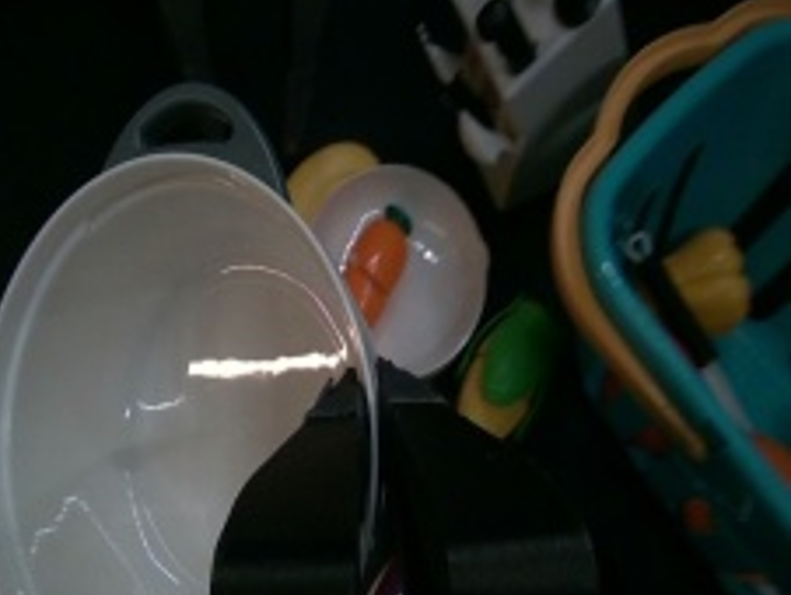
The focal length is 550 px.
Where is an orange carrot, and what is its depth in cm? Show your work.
Position in the image: (383, 253)
Opposite edges: (352, 252), (399, 275)
Span in the image = √((399 - 352)² + (275 - 252)²) = 52 px
Real span ≈ 3.3 cm
Distance = focal length × real span / span in the image = 550 × 3.3 / 52 = 34.9 cm
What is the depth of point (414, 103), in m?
0.434
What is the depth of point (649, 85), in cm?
25.4
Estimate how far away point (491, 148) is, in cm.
32.1
